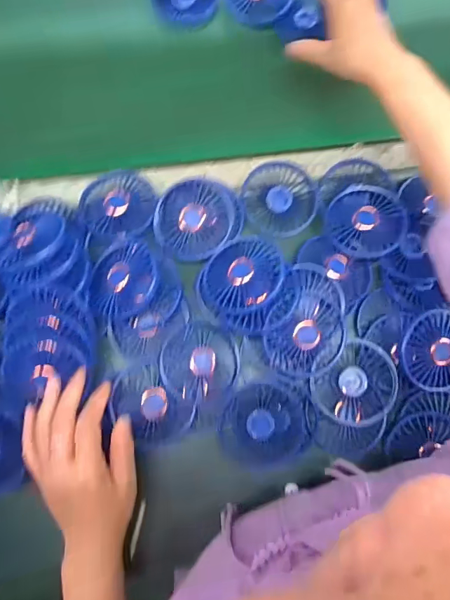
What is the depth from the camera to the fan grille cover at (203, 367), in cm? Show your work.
Opposite edges: (198, 321), (199, 404)
True span across the line of sight ≈ 8.8 cm
Span in pixels = sqrt((199 - 198)^2 + (404 - 321)^2) = 83 px
Focal length ≈ 430 px
Depth = focal length * true span / span in pixels = 430 * 8.8 / 83 = 45.6 cm
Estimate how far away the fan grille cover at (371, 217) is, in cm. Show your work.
Opposite edges: (324, 222), (407, 222)
True span across the line of sight ≈ 9.6 cm
Span in pixels = 407 - 324 = 83 px
Depth = focal length * true span / span in pixels = 430 * 9.6 / 83 = 49.7 cm
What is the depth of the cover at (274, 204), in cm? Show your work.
Opposite edges: (280, 161), (281, 237)
True span across the line of sight ≈ 9.2 cm
Span in pixels = sqrt((281 - 280)^2 + (237 - 161)^2) = 76 px
Depth = focal length * true span / span in pixels = 430 * 9.2 / 76 = 52.1 cm
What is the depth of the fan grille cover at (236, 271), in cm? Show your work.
Opposite edges: (199, 276), (284, 276)
True span across the line of sight ≈ 9.0 cm
Span in pixels = 284 - 199 = 85 px
Depth = focal length * true span / span in pixels = 430 * 9.0 / 85 = 45.5 cm
